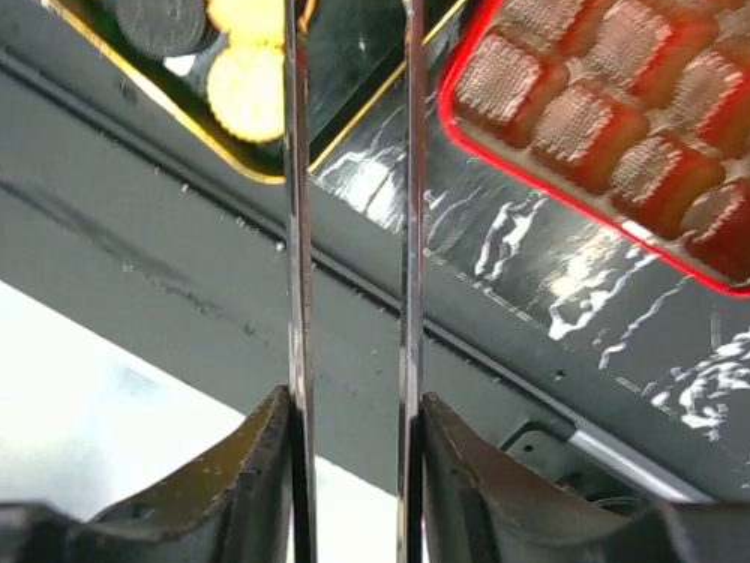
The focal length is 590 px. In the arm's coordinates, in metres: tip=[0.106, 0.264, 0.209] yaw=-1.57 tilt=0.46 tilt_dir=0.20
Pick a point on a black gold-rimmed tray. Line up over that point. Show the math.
Black gold-rimmed tray: pixel (360, 18)
Where the gripper would land: (395, 215)
Gap right in the image ≈ -0.018 m
Gap up in the image ≈ 0.099 m
Image right, in the arm's axes = (cos(yaw), sin(yaw)) = (cos(-1.57), sin(-1.57)) = (0.001, -1.000)
Image up, in the arm's axes = (-sin(yaw), cos(yaw)) = (1.000, 0.001)
Move = gap right * image right + gap up * image up = -0.018 * (0.001, -1.000) + 0.099 * (1.000, 0.001) = (0.099, 0.018) m
Goal = tip + move = (0.106, 0.264) + (0.099, 0.018) = (0.205, 0.282) m
Distance to move = sqrt(0.099^2 + 0.018^2) = 0.101 m
Lined up already (within 0.02 m)? 0.101 >= 0.02, so no
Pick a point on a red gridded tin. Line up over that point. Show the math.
Red gridded tin: pixel (660, 93)
Where the gripper would land: (395, 215)
Gap right in the image ≈ 0.130 m
Gap up in the image ≈ 0.065 m
Image right, in the arm's axes = (cos(yaw), sin(yaw)) = (cos(-1.57), sin(-1.57)) = (0.001, -1.000)
Image up, in the arm's axes = (-sin(yaw), cos(yaw)) = (1.000, 0.001)
Move = gap right * image right + gap up * image up = 0.130 * (0.001, -1.000) + 0.065 * (1.000, 0.001) = (0.065, -0.130) m
Goal = tip + move = (0.106, 0.264) + (0.065, -0.130) = (0.171, 0.134) m
Distance to move = sqrt(0.065^2 + (-0.130)^2) = 0.145 m
Lined up already (within 0.02 m)? 0.145 >= 0.02, so no
